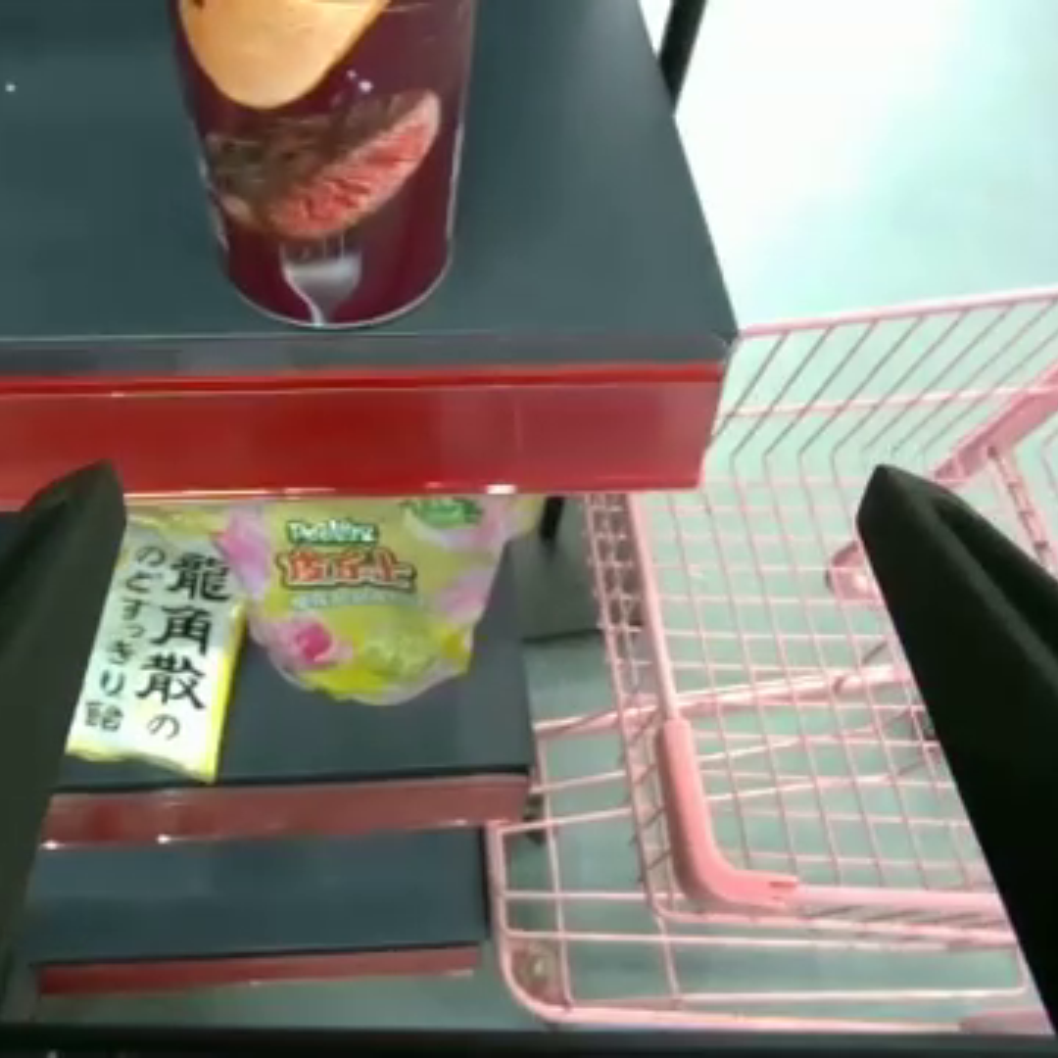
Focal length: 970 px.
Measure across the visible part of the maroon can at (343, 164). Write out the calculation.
Real size ≈ 5.9 cm
Endpoints: (204, 164), (456, 164)
Apparent size = 456 − 204 = 252 px
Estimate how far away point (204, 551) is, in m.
0.67
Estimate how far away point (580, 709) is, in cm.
119.3
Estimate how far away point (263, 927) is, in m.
0.96
